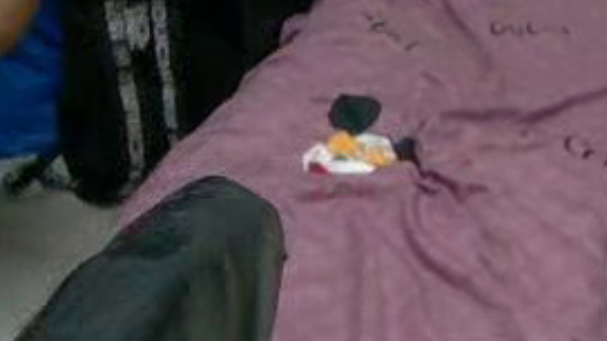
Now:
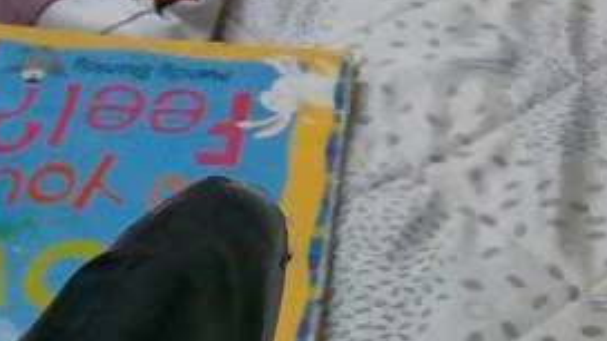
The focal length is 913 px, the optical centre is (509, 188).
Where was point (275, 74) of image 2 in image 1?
out of view
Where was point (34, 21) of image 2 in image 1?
out of view
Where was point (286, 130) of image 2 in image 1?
out of view
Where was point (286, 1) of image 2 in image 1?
out of view
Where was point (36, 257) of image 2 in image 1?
out of view
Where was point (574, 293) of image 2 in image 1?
out of view
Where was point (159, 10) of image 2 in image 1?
out of view
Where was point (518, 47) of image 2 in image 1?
out of view
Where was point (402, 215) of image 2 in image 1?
out of view
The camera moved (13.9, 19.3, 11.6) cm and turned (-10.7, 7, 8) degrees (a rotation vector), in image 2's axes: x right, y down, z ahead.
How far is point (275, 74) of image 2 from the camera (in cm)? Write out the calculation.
Match in image 1: out of view, so can't triangulate
Depth by eye ≈ 40.4 cm
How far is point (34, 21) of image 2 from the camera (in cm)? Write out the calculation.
Match in image 1: out of view, so can't triangulate
Depth by eye ≈ 40.9 cm
